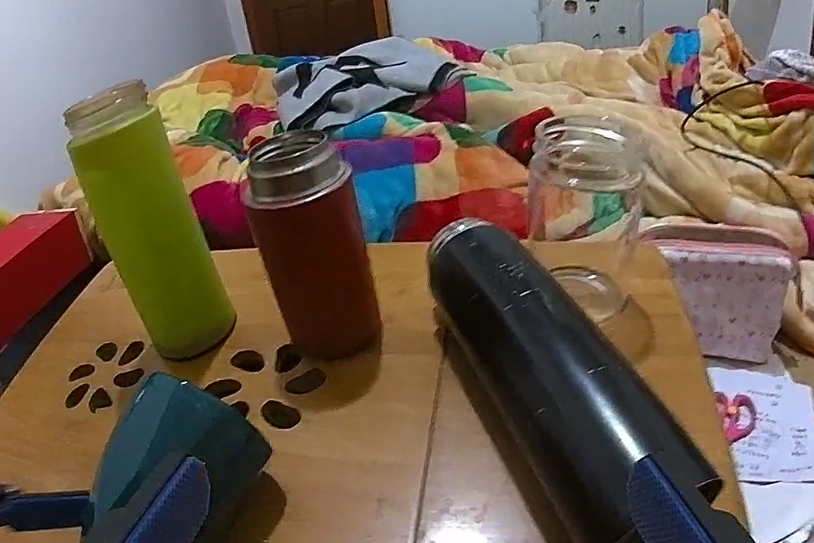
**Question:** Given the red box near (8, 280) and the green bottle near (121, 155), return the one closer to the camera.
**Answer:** the green bottle

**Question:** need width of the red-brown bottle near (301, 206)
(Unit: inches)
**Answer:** approximately 2.2 in

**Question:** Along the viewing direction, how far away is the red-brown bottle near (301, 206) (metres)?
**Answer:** approximately 0.235 m

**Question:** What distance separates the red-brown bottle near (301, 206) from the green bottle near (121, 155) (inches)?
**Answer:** approximately 4.4 in

